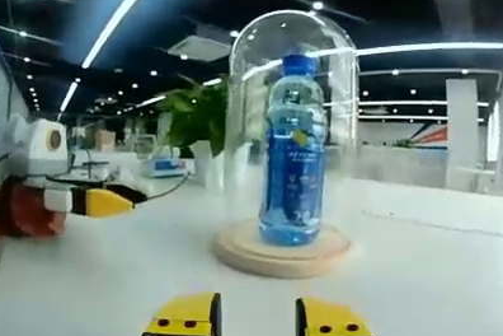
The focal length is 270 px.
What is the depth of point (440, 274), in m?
0.22
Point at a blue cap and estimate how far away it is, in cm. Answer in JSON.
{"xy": [295, 64], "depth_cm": 27.8}
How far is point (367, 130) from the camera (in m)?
4.97
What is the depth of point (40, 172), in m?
0.23
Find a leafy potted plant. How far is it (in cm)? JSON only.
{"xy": [196, 107], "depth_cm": 66.5}
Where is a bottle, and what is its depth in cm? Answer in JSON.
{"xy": [295, 117], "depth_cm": 26.7}
